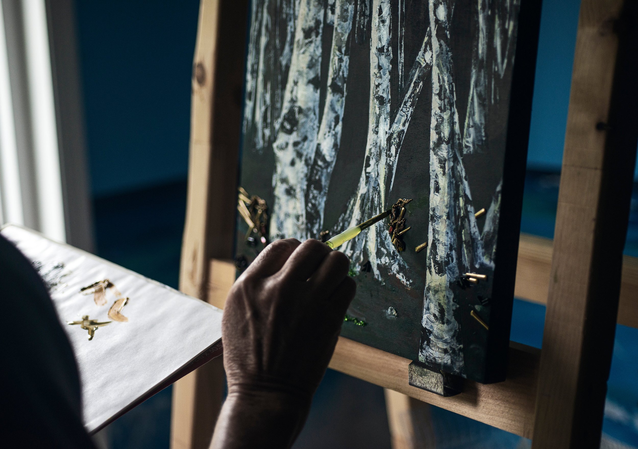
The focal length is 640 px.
dist point (244,362) to the paintbrush located at (355,230) - 19.8 cm
estimated depth of the paintbrush located at (355,230) - 70.0 cm
distance between point (569,385) and point (612,202) - 18.2 cm
distance from camera to point (612,202) - 59.8 cm
depth to point (497,127) - 62.0 cm
camera-to-point (569,385) distance - 62.1 cm
depth of point (244,362) - 58.9 cm
